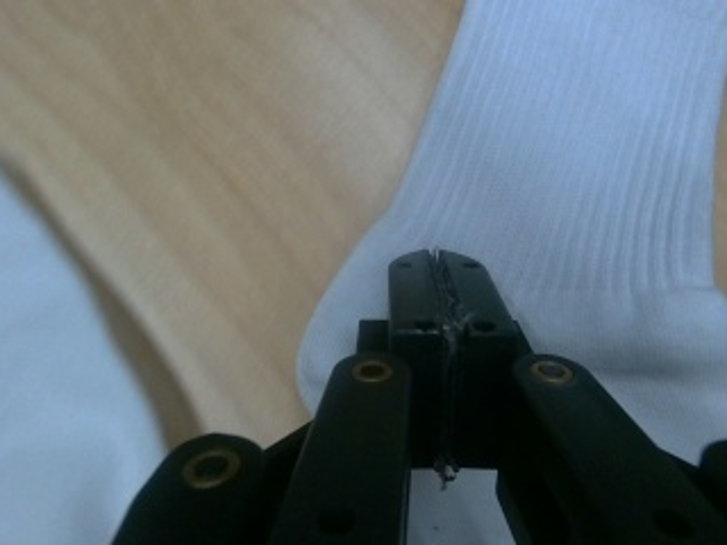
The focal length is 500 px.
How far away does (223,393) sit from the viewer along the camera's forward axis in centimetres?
10.9

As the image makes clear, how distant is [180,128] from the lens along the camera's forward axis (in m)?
0.12

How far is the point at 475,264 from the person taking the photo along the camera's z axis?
0.314ft

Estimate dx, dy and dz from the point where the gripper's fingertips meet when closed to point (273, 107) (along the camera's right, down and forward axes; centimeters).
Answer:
(-3.6, -4.8, 1.3)

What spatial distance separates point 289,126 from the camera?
0.405ft

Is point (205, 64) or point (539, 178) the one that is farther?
point (205, 64)

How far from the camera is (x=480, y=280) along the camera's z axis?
0.09 metres

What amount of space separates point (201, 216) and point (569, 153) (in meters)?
0.09

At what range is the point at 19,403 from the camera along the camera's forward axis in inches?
4.21

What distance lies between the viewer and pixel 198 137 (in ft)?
0.40

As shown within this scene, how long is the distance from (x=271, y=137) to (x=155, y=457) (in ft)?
0.25

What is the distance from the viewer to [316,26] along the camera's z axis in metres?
0.13

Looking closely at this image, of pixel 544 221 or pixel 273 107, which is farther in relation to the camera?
pixel 273 107

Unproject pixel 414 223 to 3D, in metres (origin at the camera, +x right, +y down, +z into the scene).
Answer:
(0.011, -0.010, 0.101)

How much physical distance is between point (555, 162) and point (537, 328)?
0.04 metres

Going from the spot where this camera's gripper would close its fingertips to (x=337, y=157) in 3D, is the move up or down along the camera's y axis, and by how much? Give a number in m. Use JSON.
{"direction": "up", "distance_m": 0.035}

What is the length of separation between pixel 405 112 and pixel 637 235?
62 mm

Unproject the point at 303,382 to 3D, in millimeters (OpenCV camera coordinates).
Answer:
(-13, 24, 110)

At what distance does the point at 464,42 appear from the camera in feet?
0.41

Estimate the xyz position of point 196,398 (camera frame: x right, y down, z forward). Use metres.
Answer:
(-0.036, 0.027, 0.108)

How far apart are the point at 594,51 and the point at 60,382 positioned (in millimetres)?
154

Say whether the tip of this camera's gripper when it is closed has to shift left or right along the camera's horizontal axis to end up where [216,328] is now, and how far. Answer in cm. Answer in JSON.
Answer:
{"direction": "left", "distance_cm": 4.6}

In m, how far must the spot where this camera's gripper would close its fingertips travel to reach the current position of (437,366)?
0.04

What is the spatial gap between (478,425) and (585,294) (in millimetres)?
37
